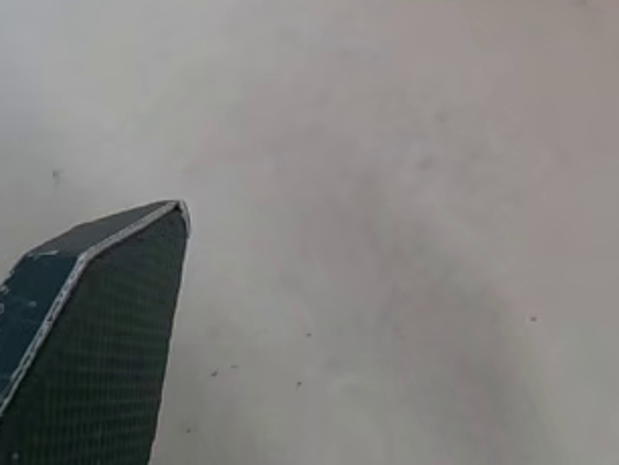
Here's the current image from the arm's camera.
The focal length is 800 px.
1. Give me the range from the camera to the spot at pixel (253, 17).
Roughly 8.5 inches
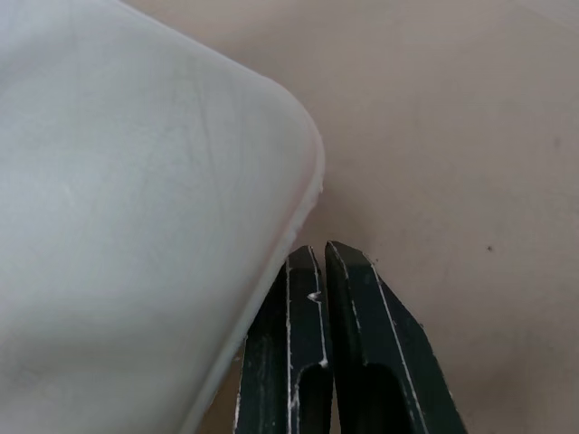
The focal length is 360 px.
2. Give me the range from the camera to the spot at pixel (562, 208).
Roughly 4.3 inches
